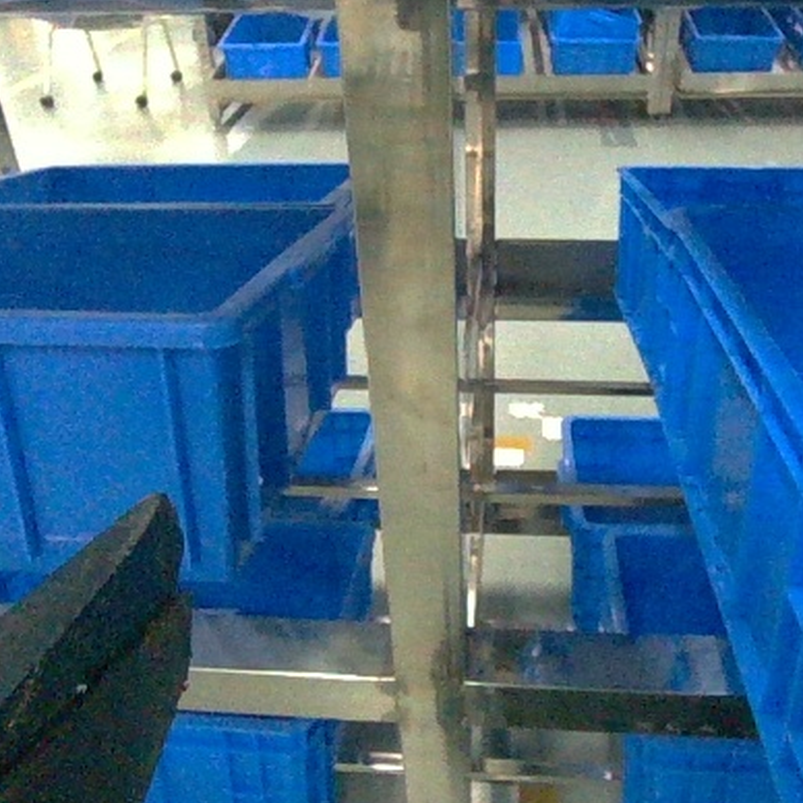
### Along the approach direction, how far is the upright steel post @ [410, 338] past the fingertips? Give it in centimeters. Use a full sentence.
Looking down the gripper's axis, the fingertips are behind the upright steel post @ [410, 338] by 20.5 cm.

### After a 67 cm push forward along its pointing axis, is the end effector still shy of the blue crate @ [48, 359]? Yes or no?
no

